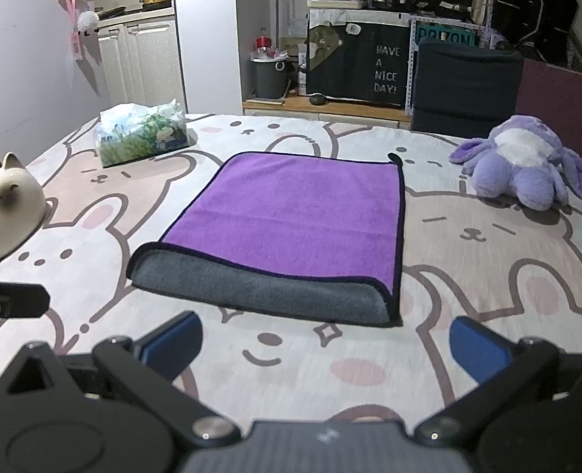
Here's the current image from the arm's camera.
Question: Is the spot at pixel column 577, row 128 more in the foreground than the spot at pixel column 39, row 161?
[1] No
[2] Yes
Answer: [1] No

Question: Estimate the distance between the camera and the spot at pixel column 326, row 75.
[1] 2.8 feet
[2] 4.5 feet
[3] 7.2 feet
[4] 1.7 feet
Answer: [3] 7.2 feet

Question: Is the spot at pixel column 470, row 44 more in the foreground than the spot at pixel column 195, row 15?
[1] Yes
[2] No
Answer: [1] Yes

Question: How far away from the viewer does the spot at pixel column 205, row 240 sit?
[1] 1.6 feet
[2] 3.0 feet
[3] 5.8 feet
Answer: [1] 1.6 feet

